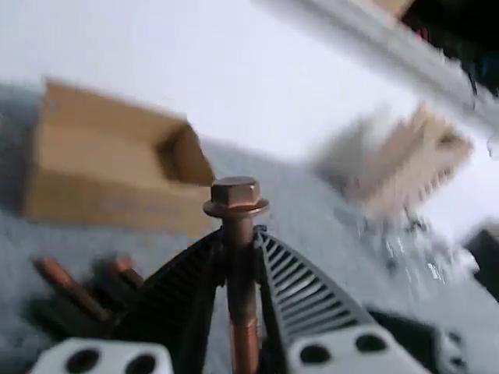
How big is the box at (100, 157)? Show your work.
Real span ~ 15.4 cm
Edges: (32, 148), (213, 174)
Apparent span = sqrt((213 - 32)**2 + (174 - 148)**2) = 183 px
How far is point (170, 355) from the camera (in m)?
0.075
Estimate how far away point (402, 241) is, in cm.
63.6
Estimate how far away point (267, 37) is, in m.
0.473
